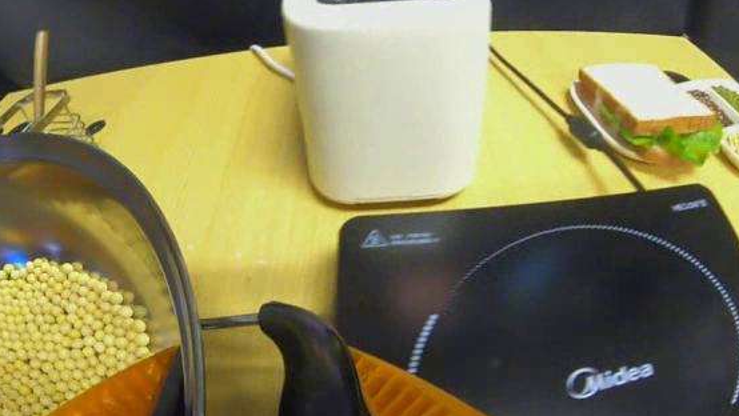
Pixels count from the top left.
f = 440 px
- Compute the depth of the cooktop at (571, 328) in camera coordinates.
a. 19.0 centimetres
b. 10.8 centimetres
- a
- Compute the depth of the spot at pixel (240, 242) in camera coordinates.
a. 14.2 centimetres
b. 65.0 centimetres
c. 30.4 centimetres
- c
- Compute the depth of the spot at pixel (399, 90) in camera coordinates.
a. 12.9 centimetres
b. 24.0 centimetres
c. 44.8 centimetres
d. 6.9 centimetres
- b
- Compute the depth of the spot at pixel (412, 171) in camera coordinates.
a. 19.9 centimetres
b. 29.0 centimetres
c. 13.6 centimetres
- b
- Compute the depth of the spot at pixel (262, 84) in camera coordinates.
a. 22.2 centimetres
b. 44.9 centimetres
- b
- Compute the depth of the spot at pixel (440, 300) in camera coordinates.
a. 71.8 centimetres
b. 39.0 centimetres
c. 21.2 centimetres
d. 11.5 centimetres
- c
